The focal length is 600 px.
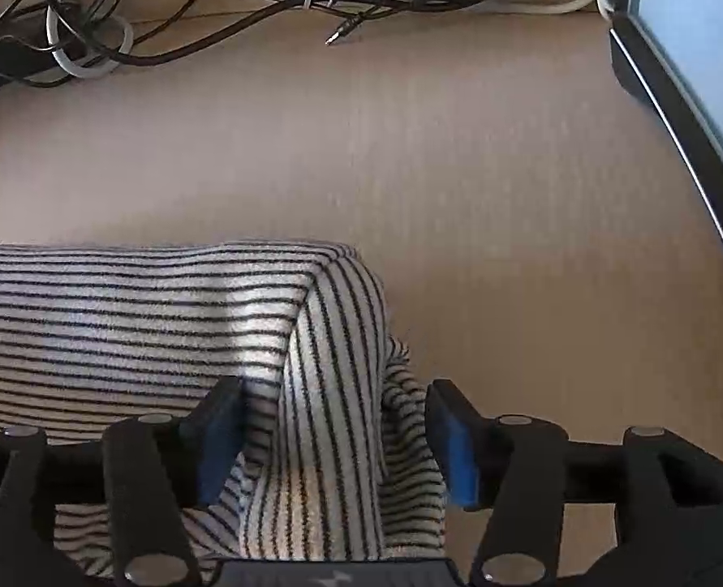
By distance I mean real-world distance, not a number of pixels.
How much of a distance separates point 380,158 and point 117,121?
0.16 meters

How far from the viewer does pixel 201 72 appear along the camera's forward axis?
0.34 meters

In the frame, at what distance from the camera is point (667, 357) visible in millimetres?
188

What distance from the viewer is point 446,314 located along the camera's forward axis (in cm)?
20.8

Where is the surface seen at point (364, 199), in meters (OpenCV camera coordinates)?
(0.001, -0.040, 0.252)

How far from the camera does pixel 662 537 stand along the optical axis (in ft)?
0.20

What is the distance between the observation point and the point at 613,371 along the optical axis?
0.19 meters

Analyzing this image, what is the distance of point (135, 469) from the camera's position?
7.4 centimetres

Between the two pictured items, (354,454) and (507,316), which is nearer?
(354,454)

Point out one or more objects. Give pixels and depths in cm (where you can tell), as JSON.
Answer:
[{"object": "black-and-white striped garment", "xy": [20, 309]}, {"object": "wooden desk", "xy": [451, 153], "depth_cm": 27.0}]

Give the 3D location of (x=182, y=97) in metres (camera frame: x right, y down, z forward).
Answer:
(-0.103, -0.111, 0.320)

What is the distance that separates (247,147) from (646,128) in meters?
0.20

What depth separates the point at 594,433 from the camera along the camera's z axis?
0.565 feet

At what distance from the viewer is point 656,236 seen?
8.91 inches

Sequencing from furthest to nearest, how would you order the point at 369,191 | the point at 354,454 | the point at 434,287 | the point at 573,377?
1. the point at 369,191
2. the point at 434,287
3. the point at 573,377
4. the point at 354,454

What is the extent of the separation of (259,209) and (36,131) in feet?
0.57

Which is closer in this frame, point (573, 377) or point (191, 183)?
point (573, 377)

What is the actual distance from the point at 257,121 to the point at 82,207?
10.0cm
